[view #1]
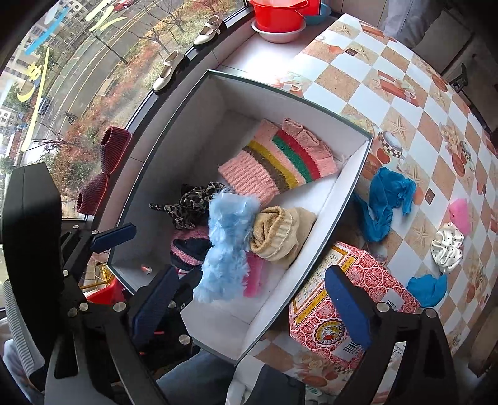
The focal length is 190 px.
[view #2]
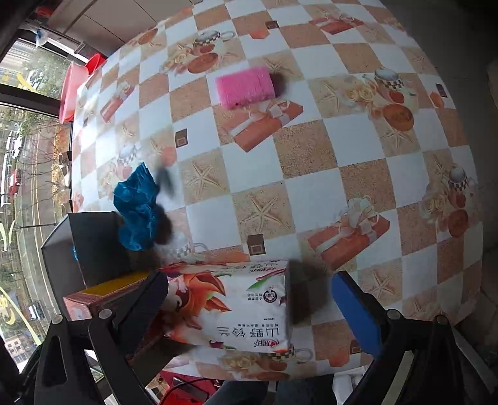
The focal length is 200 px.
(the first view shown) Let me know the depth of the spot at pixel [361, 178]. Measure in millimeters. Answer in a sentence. The scene depth at the spot at pixel [361, 178] is 242 millimetres.
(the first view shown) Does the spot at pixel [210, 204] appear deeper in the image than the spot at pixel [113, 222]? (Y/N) N
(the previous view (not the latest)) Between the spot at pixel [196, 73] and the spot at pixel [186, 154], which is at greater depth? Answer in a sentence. Measured from the camera, the farther of the spot at pixel [196, 73] and the spot at pixel [186, 154] is the spot at pixel [196, 73].
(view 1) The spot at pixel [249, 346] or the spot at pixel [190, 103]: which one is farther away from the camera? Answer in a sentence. Between the spot at pixel [249, 346] and the spot at pixel [190, 103], the greater distance from the camera belongs to the spot at pixel [190, 103].
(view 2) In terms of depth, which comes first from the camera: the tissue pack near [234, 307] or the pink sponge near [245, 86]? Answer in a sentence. The nearer to the camera, of the tissue pack near [234, 307] and the pink sponge near [245, 86], is the tissue pack.
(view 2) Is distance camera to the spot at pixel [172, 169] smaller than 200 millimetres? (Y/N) N
